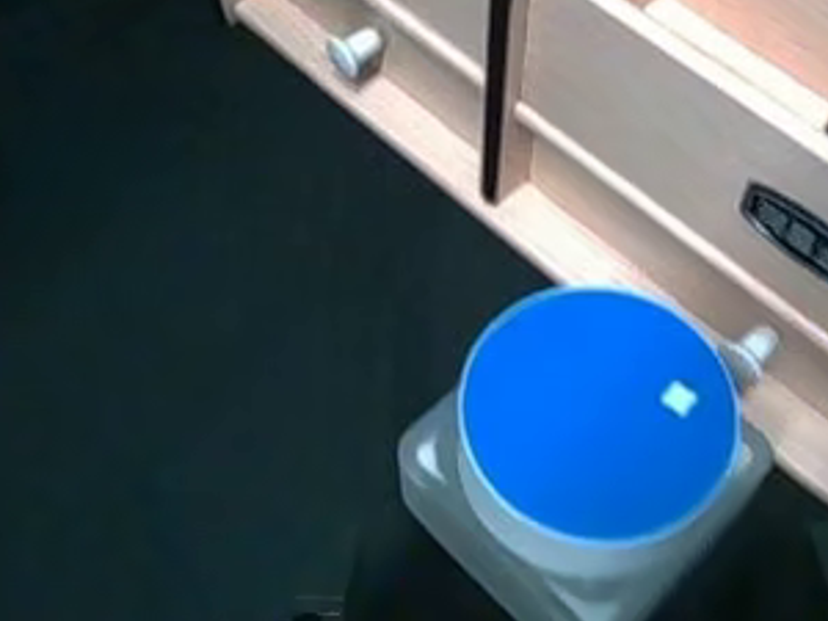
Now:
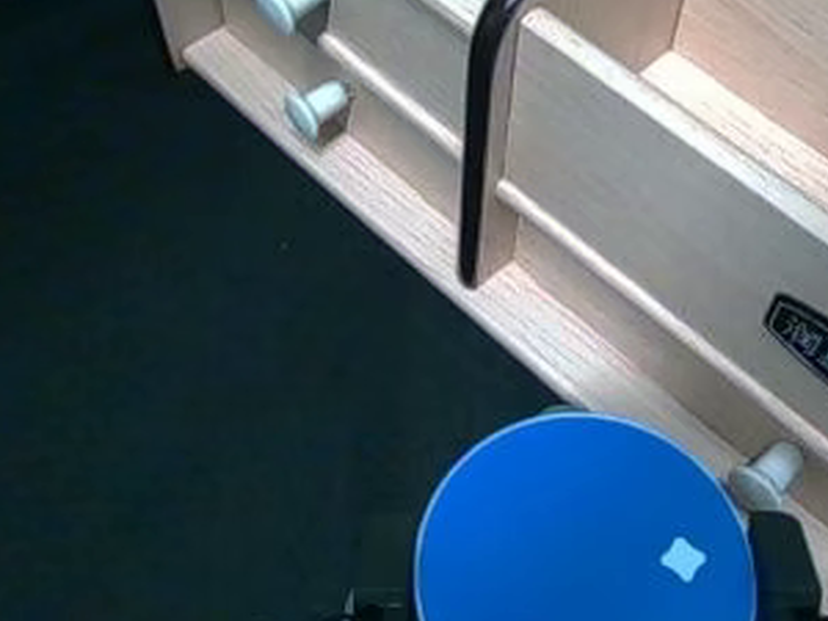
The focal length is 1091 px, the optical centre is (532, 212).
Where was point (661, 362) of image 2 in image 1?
[660, 264]
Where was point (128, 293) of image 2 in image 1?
[195, 213]
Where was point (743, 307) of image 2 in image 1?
[722, 197]
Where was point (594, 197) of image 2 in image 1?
[598, 112]
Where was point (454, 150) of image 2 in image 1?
[477, 81]
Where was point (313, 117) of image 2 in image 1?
[353, 58]
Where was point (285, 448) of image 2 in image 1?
[335, 339]
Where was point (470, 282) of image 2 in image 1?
[493, 200]
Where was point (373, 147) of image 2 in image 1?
[406, 86]
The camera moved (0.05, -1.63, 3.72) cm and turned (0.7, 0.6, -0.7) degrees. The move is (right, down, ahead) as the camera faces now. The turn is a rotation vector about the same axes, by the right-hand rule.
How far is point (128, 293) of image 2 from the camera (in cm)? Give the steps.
In image 1: (195, 213)
Lens distortion: small
Without the rotation = (195, 213) rotated by (-0.7, -0.6, 0.7) degrees = (182, 222)
Shift in y = 222 - 293 = -71 px
Pixels from centre = 222 - 212 = 10 px
Depth = (focal length * move down - pixels from centre * move ahead) / shift = (1091 * (-1.63) - 10 * 3.72) / (-71) = (-1778.33 - 37.2) / (-71) = -1815.53 / (-71) = 25.6 cm
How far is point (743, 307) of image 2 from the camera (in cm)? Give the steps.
In image 1: (722, 197)
Lens distortion: small
Without the rotation = (722, 197) rotated by (-0.7, -0.6, 0.7) degrees = (710, 213)
Shift in y = 213 - 307 = -94 px
Pixels from centre = 213 - 212 = 1 px
Depth = (focal length * move down - pixels from centre * move ahead) / shift = (1091 * (-1.63) - 1 * 3.72) / (-94) = (-1778.33 - 3.72) / (-94) = -1782.05 / (-94) = 19.0 cm
